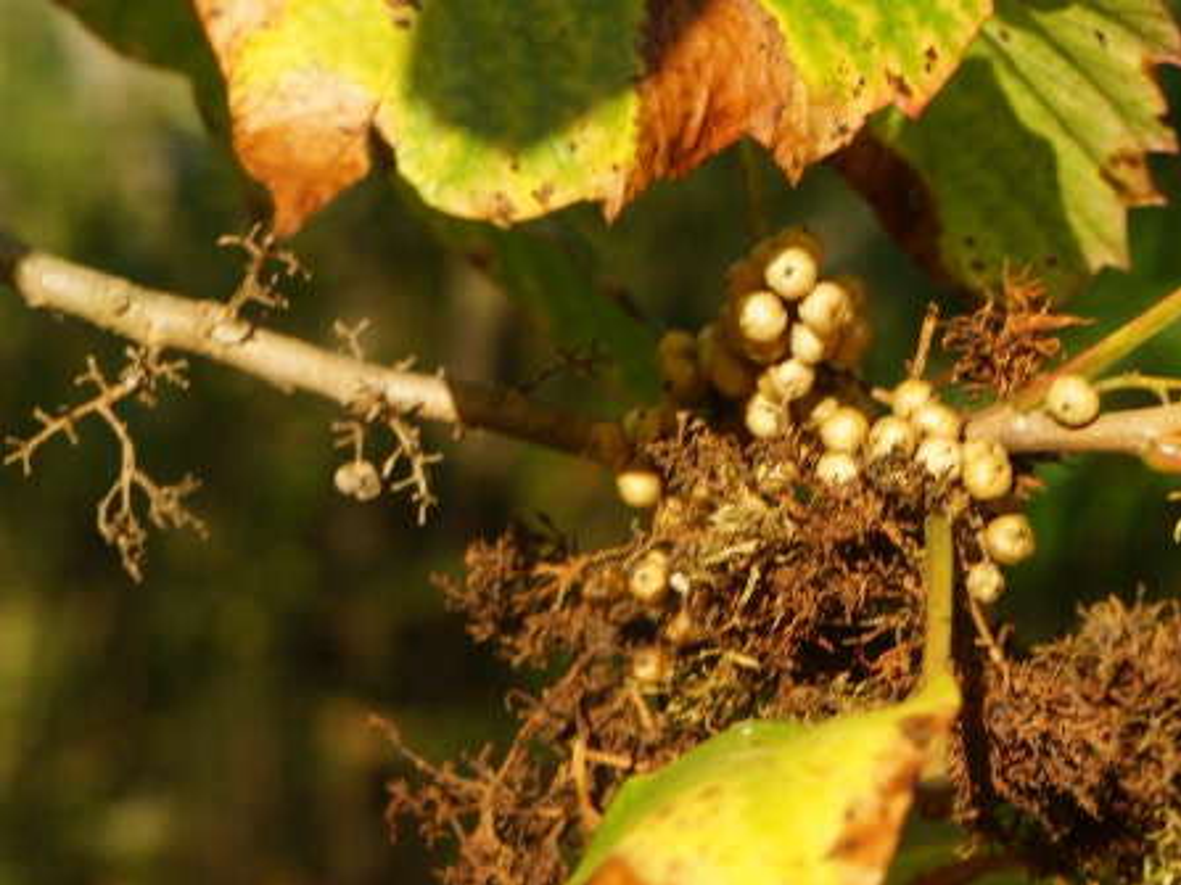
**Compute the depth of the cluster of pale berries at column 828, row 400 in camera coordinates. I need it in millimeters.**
304

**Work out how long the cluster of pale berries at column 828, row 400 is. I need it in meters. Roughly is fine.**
0.04

